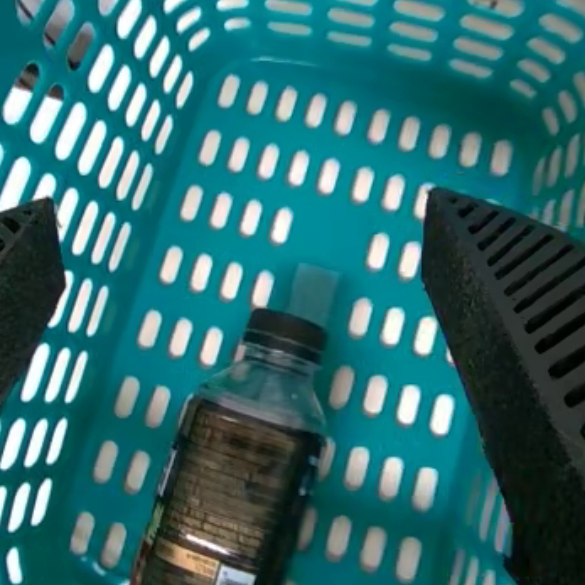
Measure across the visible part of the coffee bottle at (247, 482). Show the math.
True span ~ 6.4 cm
Edge pixels: (169, 459), (308, 500)
Span in pixels = sqrt((308 - 169)**2 + (500 - 459)**2) = 145 px
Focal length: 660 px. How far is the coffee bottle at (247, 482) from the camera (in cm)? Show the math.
Distance from the camera = focal length * true span / span in pixels = 660 * 6.4 / 145 = 29.1 cm
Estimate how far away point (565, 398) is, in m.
0.082
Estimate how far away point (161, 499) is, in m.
0.287
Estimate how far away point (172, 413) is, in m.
0.357
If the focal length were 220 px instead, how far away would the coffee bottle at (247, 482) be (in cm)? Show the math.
Distance from the camera = focal length * true span / span in pixels = 220 * 6.4 / 145 = 9.7 cm
